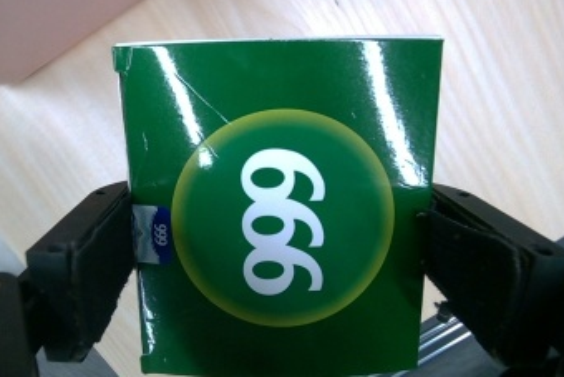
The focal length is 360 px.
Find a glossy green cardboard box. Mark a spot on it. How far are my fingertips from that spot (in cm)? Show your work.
Where the fingertips would meet: pixel (271, 198), depth ~ 11.2 cm
Glossy green cardboard box: pixel (281, 128), depth ~ 7.5 cm
Forward = object depth - fingertip depth = 7.5 - 11.2 = -3.7 cm
Right of the fingertips ~ -0.1 cm
Down from the fingertips ~ -1.7 cm
Total distance = sqrt(forward**2 + right**2 + down**2) = sqrt((-3.7)**2 + (-0.1)**2 + (-1.7)**2) = 4.1 cm
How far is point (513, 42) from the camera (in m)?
0.261
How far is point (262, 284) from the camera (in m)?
0.081
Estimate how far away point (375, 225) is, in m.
0.079
